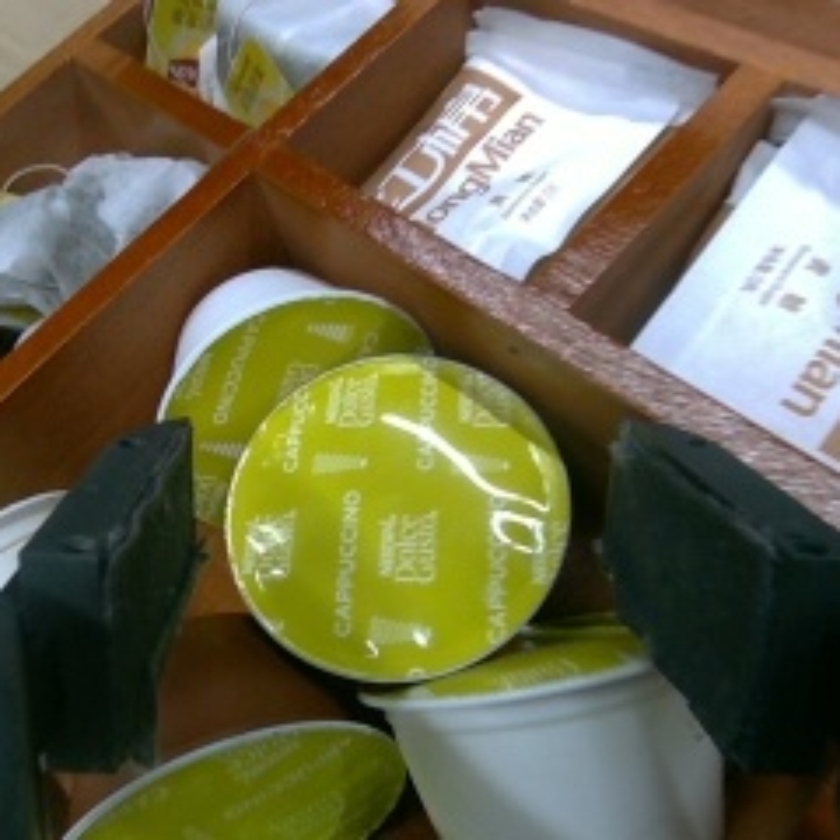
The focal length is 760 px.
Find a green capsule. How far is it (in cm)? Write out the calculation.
Position in the image: (393, 516)
Edges: (241, 596), (551, 441)
Size in the image = sqrt((551 - 241)^2 + (596 - 441)^2) = 347 px
Physical size: about 5.1 cm
Depth = focal length * physical size / size in the image = 760 * 5.1 / 347 = 11.2 cm
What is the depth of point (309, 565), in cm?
11.1
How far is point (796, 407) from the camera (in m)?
0.108
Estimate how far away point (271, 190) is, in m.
0.138
